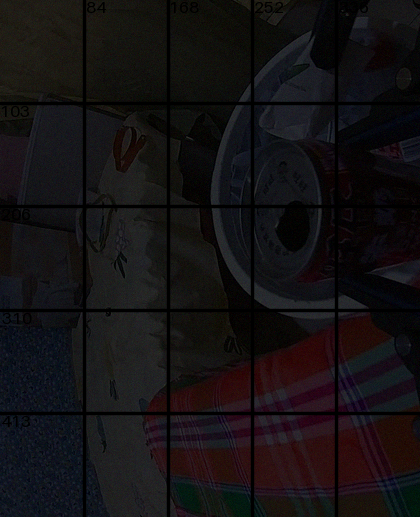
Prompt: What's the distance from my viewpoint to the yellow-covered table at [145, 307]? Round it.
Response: Approx. 0.63 metres

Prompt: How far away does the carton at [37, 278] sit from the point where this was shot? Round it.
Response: Approx. 1.06 metres

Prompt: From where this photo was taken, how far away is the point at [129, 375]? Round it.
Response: Approx. 0.69 metres

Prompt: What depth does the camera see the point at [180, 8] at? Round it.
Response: Approx. 0.66 metres

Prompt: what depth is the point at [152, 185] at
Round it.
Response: Approx. 0.78 metres

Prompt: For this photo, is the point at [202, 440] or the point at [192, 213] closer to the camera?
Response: The point at [202, 440]

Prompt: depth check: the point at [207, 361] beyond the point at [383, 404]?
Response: Yes

